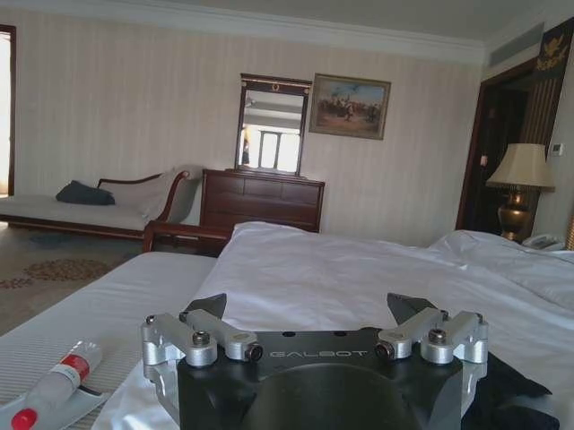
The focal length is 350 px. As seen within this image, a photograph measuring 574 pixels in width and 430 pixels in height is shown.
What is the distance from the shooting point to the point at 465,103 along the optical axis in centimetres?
369.2

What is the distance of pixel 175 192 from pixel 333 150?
168.1cm

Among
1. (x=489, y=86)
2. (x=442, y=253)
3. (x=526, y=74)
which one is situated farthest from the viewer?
(x=489, y=86)

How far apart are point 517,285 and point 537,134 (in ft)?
6.676

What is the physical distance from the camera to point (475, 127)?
11.918 ft

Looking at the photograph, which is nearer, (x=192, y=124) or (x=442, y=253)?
(x=442, y=253)

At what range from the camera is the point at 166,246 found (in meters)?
3.691

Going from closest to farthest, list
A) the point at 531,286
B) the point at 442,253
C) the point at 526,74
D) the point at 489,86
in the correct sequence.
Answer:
the point at 531,286, the point at 442,253, the point at 526,74, the point at 489,86

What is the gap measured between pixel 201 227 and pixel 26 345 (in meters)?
1.088

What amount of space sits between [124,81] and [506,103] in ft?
12.632

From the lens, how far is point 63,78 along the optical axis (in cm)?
358.1

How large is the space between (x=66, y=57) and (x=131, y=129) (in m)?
0.945

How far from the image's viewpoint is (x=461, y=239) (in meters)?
1.787

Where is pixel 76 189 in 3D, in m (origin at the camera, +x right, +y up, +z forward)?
(-2.051, 0.298, 3.394)

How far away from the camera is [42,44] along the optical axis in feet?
11.604

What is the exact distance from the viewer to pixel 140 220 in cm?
308.1

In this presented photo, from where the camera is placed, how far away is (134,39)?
3.548 metres

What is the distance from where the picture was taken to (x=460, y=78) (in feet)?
12.011

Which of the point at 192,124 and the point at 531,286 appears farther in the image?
the point at 192,124

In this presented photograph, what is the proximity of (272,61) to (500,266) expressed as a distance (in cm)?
303.1

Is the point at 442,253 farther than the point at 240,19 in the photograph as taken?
No

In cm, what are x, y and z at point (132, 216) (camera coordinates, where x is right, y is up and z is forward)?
(-138.3, 3.4, 311.5)

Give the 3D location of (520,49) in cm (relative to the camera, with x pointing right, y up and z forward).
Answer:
(202.6, 149.3, 306.0)
